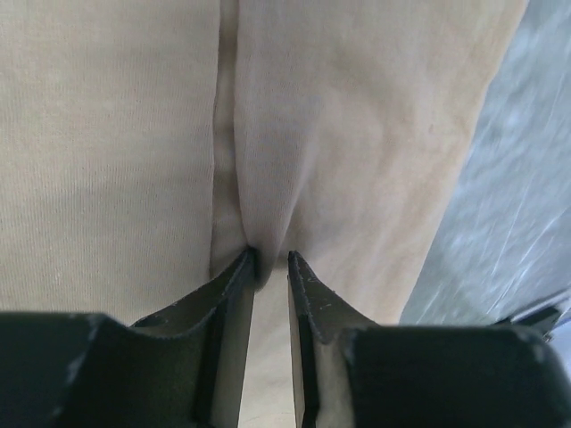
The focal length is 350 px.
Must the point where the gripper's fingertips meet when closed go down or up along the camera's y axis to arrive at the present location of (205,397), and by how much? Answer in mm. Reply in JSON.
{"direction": "down", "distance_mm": 16}

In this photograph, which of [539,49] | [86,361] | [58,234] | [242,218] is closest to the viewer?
[86,361]

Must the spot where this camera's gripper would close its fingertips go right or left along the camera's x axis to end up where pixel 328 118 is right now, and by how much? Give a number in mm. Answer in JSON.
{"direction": "right", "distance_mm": 23}

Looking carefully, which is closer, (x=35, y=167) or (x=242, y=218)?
(x=35, y=167)

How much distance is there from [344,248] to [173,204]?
9.0 cm

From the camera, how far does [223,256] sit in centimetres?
14.9

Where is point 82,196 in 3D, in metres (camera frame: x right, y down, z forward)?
(-0.064, -0.006, 0.110)

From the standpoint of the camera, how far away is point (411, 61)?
0.459 feet

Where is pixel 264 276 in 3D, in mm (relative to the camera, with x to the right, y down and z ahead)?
(-9, 28, 161)

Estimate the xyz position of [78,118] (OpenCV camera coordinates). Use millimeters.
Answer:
(-59, -28, 98)

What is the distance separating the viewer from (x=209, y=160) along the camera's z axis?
0.124 m

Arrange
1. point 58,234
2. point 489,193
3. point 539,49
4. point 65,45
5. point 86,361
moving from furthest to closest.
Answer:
point 489,193 > point 539,49 > point 58,234 > point 65,45 > point 86,361

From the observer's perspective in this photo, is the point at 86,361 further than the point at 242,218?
No

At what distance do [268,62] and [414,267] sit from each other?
0.523ft

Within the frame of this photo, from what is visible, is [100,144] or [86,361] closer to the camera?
[86,361]

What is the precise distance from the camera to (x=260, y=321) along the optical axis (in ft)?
0.575

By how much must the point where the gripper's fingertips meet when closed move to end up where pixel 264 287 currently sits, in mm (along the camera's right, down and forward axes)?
(-3, 16, 18)

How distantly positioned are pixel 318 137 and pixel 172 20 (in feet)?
0.218

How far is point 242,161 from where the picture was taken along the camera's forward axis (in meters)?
0.128

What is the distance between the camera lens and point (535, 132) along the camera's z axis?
20.0 cm

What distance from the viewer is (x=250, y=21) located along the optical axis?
105 mm

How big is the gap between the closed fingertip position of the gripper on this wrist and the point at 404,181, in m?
0.079

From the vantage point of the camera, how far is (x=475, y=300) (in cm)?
28.5

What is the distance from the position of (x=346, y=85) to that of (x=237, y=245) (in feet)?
0.257

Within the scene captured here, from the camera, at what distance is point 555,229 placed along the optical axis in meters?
0.284

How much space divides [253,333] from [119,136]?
0.376ft

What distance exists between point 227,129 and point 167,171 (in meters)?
0.025
